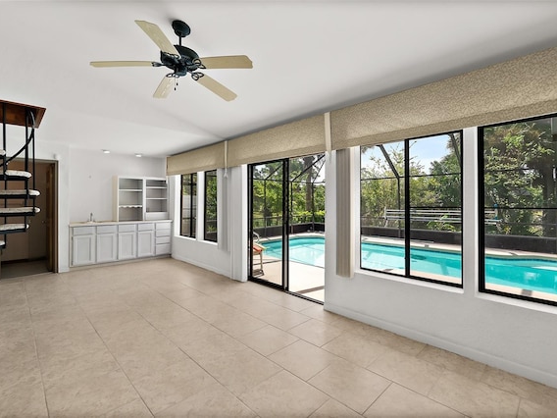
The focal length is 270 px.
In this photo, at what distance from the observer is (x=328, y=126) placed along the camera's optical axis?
3.40m

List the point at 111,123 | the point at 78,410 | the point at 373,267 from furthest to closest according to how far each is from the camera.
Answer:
the point at 111,123 > the point at 373,267 > the point at 78,410

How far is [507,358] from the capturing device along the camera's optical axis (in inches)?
87.6

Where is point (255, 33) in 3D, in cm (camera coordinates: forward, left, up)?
(253, 21, 161)

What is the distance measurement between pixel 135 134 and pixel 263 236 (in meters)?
2.98

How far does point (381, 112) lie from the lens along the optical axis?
2.91 metres

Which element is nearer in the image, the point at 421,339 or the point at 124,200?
the point at 421,339

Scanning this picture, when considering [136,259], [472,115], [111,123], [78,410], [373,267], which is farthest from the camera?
[136,259]

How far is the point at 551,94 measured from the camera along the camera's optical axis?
1.93 m

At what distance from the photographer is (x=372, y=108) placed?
9.81 ft

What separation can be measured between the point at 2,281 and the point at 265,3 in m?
6.39

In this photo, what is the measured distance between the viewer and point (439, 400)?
6.32 feet

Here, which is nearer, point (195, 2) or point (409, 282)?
point (195, 2)

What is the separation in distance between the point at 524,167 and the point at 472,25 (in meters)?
1.76

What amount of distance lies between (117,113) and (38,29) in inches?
52.4

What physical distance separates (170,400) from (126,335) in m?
1.33

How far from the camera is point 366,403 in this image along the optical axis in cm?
193

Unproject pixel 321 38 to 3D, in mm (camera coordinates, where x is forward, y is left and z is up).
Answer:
(2412, -382, 1503)

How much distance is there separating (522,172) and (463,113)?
1097 mm

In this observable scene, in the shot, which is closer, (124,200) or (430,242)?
(430,242)

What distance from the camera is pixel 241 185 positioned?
197 inches

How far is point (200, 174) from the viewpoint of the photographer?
637cm

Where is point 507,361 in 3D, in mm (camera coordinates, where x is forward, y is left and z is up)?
(2225, -1933, -1285)
